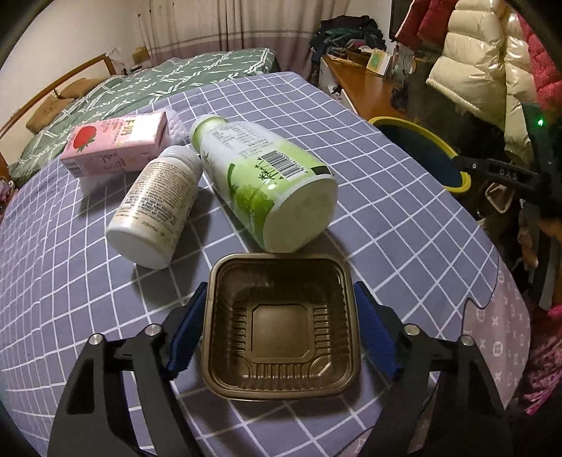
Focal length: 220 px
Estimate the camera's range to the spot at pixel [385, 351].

64 millimetres

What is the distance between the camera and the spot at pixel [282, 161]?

104 millimetres

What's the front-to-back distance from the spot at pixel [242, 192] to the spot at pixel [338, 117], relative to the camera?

143 millimetres

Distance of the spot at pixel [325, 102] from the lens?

257 millimetres

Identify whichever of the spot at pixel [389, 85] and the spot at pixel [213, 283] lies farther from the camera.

the spot at pixel [389, 85]

